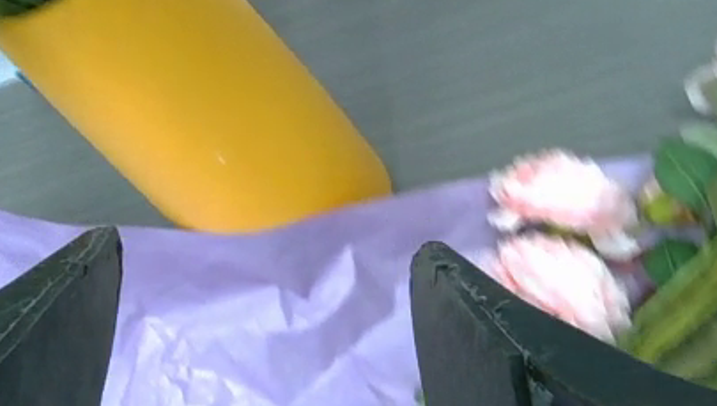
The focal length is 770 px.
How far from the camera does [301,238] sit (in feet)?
1.39

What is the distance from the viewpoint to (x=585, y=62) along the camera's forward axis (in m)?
0.50

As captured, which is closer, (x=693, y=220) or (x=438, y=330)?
(x=438, y=330)

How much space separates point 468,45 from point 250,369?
0.27 meters

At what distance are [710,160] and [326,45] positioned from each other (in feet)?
0.97

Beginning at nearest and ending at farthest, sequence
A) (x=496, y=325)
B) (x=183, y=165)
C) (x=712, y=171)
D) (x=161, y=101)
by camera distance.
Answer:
(x=496, y=325) → (x=161, y=101) → (x=183, y=165) → (x=712, y=171)

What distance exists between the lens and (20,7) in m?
0.28

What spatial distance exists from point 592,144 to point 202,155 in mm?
244

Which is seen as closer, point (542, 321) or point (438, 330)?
point (542, 321)

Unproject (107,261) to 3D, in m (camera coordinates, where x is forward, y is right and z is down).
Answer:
(0.135, -0.046, 0.011)

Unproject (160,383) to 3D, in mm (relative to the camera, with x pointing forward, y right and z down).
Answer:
(467, -123, 111)

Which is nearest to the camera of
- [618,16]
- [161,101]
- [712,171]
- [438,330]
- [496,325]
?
[496,325]

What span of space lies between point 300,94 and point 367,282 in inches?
4.90

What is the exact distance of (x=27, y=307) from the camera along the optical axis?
100mm

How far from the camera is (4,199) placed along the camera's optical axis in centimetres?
65.3

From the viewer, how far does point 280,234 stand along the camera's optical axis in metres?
0.41

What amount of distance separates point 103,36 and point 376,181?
21.3 cm

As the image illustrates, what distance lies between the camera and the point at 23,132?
687 mm

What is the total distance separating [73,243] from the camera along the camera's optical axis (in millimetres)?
135

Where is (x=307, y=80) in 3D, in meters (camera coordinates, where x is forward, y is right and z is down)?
(0.404, -0.028, -0.065)

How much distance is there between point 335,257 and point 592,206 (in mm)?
141

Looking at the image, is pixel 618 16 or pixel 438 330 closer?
pixel 438 330

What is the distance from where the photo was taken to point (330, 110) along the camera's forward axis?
42.2 centimetres
